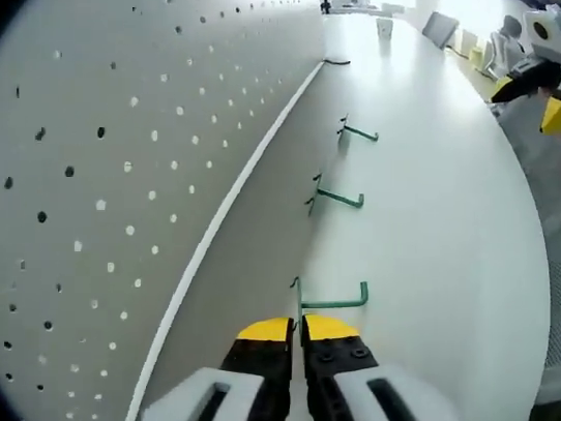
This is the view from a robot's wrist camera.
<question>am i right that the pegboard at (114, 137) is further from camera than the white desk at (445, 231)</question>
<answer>No.</answer>
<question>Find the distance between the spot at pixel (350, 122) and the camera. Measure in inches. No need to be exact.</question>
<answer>~10 in.</answer>
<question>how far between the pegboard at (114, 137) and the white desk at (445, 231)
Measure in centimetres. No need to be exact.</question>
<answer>~24 cm.</answer>
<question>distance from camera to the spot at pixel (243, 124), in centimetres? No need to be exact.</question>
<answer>~20 cm.</answer>
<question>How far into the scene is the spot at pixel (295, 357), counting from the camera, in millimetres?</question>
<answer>~118 mm.</answer>
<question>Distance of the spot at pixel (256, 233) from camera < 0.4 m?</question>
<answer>Yes.</answer>
